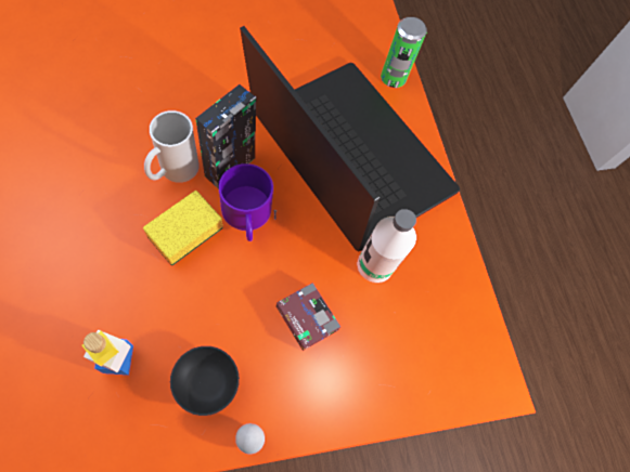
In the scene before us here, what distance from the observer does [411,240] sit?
75.3cm

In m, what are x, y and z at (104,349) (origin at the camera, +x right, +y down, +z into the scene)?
(-0.285, 0.153, 0.655)

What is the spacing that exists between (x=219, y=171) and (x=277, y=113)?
0.454 feet

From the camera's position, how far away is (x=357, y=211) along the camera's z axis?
76.8 cm

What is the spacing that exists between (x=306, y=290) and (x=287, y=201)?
18.1 cm

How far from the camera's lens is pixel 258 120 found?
981mm

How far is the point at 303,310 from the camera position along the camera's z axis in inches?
31.83

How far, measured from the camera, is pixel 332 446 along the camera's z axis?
29.66 inches

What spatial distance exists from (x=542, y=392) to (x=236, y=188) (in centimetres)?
141.3

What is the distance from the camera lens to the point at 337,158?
717 millimetres

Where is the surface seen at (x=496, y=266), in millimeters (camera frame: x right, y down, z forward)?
(679, 118, 1956)

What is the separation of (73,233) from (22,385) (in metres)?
0.263

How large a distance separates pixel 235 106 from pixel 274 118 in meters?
0.116

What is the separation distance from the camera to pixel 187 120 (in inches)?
32.84

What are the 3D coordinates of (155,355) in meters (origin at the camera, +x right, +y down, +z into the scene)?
(-0.253, 0.190, 0.775)

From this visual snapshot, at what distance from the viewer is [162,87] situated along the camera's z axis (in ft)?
3.240

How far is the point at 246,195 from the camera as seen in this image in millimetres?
907
